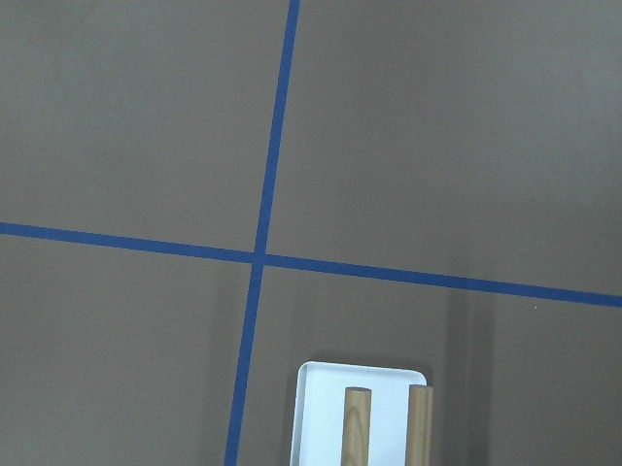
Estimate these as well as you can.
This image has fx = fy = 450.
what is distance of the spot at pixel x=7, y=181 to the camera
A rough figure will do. 41 cm
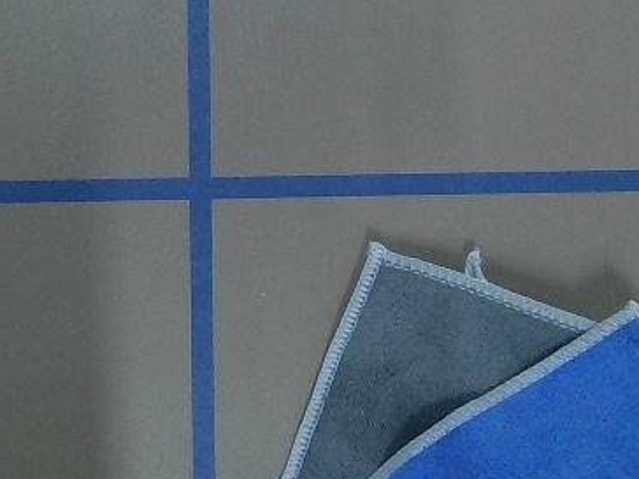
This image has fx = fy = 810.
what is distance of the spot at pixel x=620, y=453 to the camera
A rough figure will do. 36 cm
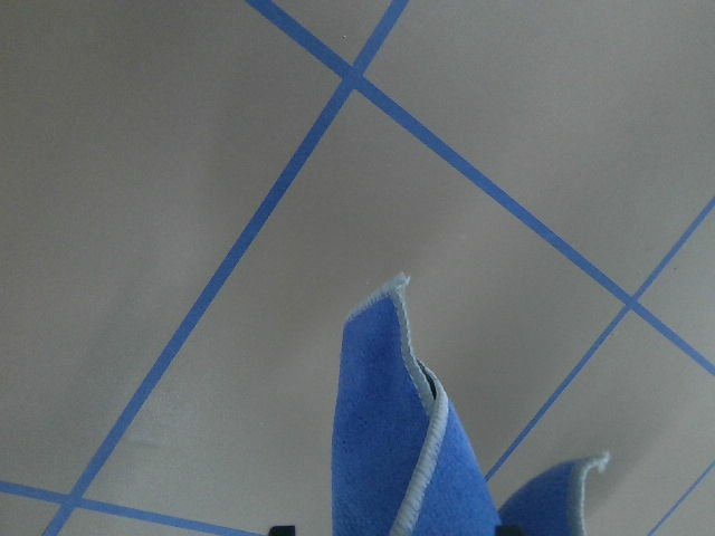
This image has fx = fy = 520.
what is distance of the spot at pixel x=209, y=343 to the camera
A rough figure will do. 40 cm
